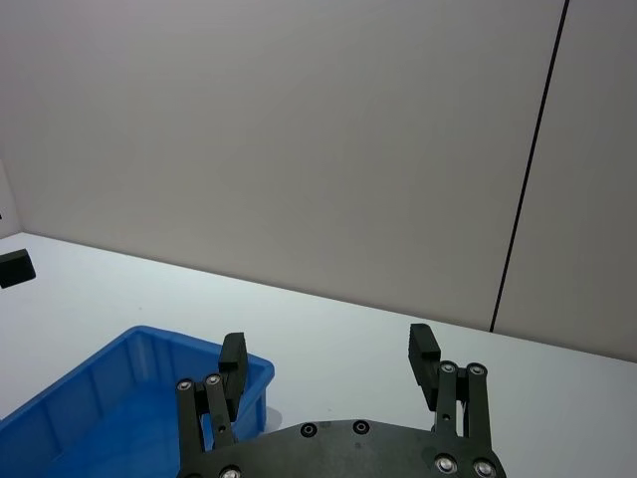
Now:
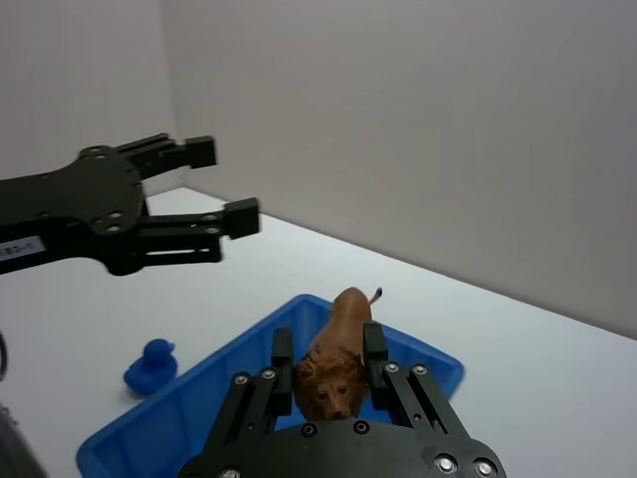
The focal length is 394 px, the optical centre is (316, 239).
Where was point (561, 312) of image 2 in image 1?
[378, 306]
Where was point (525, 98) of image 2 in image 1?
[321, 133]
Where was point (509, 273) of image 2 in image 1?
[335, 279]
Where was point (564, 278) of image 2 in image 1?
[375, 278]
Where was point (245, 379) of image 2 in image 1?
on the gripper
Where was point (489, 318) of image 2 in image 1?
[319, 320]
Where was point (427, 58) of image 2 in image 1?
[241, 101]
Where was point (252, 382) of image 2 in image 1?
on the gripper
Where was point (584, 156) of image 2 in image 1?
[370, 179]
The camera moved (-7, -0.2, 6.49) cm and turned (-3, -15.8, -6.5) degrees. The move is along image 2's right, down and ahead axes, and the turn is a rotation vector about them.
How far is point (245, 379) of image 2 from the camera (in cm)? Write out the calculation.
In image 1: it moves with the camera, so can't triangulate
Estimated depth ≈ 14.3 cm
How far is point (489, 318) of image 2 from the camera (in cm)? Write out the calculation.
In image 1: (319, 320)
Lens distortion: small
With the camera's turn undone = (319, 320) rotated by (3, 15.8, 6.5) degrees = (421, 307)
Parallax in x = 421 − 489 = -68 px
Pixels from centre = 421 − 316 = 105 px
Depth = (focal length × move right − pixels from centre × move ahead) / parallax = (394 × (-7) − 105 × 6.49) / (-68) = (-2758 − 681.45) / (-68) = -3439.45 / (-68) = 50.6 cm
